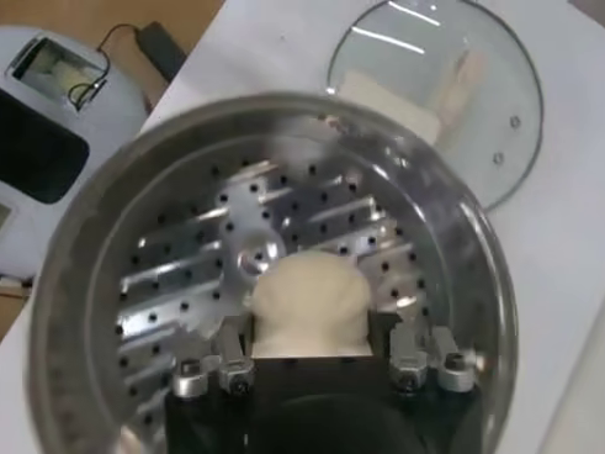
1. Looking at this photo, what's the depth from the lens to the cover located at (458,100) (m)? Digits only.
0.454
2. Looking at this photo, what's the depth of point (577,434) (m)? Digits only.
0.467
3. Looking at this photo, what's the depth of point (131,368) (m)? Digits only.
0.296
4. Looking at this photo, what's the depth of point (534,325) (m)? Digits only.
0.499
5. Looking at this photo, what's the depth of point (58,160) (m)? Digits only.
0.889
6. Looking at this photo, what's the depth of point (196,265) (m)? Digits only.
0.314
